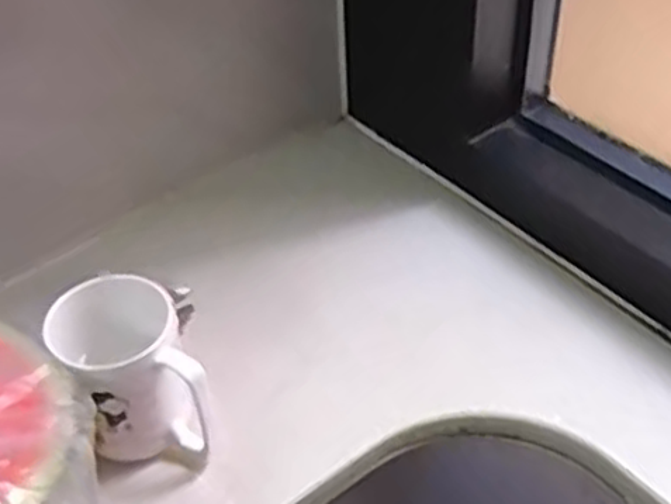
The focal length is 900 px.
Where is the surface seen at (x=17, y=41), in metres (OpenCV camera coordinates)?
(-0.226, -0.149, 0.639)

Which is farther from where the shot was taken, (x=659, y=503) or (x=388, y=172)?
(x=388, y=172)

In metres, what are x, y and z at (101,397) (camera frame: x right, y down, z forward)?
(-0.132, 0.082, 0.510)

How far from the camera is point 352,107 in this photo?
0.784m

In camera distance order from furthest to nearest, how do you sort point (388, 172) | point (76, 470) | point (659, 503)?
1. point (388, 172)
2. point (659, 503)
3. point (76, 470)

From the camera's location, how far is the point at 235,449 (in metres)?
0.574

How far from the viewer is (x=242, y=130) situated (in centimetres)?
78.0

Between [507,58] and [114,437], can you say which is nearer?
[114,437]

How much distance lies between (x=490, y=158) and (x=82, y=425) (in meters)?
0.387

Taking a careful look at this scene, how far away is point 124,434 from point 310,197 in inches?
11.32

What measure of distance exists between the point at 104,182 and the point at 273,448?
273 mm

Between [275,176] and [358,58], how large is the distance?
12.7cm

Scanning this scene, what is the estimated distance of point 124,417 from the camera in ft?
1.722

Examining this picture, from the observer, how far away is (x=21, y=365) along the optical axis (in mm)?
488

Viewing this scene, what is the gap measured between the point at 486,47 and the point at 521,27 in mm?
35

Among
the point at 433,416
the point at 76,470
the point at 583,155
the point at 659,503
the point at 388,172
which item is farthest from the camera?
the point at 388,172

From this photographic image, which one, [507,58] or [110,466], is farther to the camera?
[507,58]

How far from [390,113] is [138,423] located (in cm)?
34.3

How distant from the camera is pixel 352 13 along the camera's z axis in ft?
2.565

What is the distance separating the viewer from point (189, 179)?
754mm

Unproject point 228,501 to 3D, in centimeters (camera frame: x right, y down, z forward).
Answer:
(-6.5, 15.1, 54.6)

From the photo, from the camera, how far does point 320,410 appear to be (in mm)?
595

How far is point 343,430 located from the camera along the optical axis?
0.578 metres
